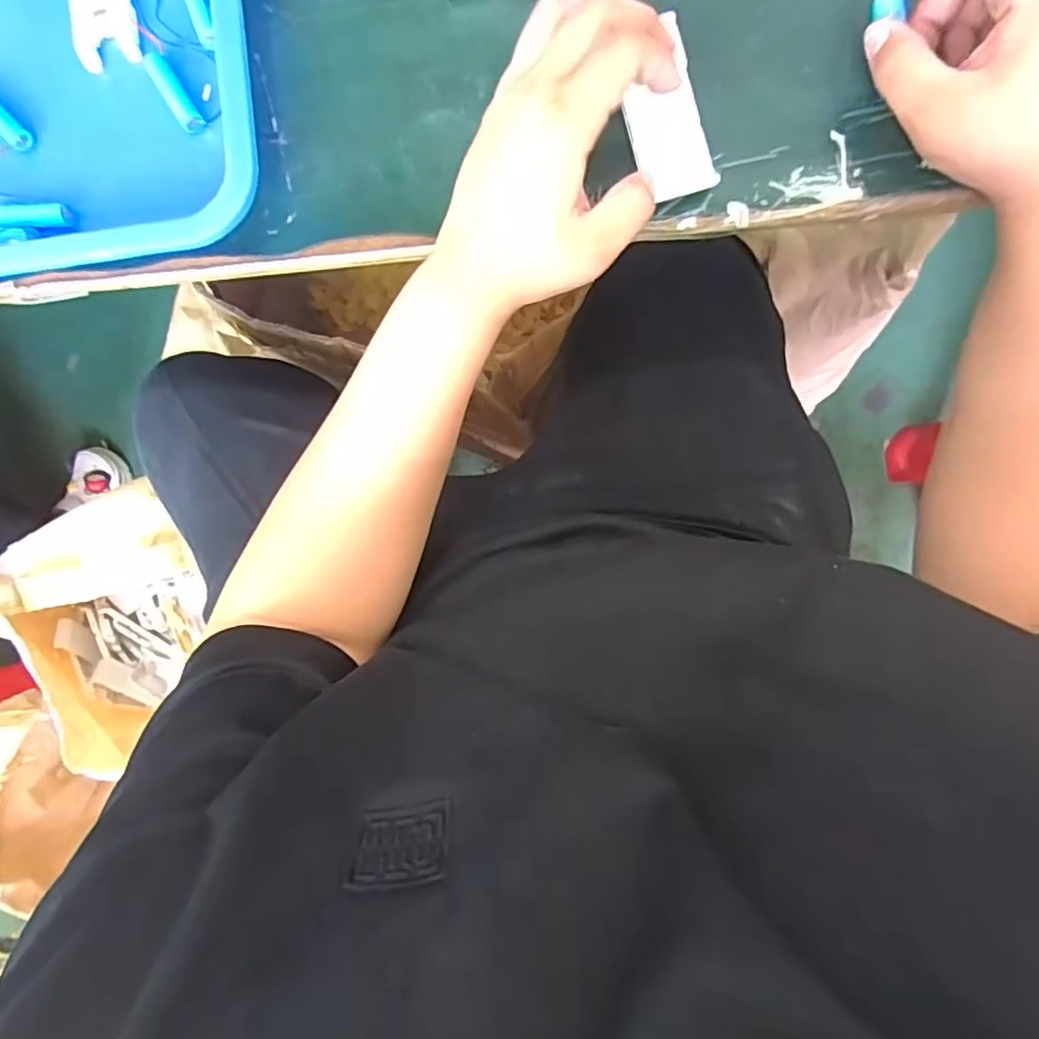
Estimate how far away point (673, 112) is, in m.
0.338
